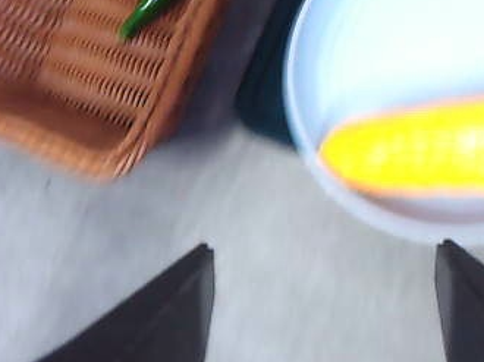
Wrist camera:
**Question:** Suppose the picture were reflected as in a mirror. Where would the corn sit relative to the gripper, right or left?
**Answer:** Left.

**Question:** Would a gripper starting at the left edge of the image have more or less risk of hitting the corn than one at the right edge?
**Answer:** Less.

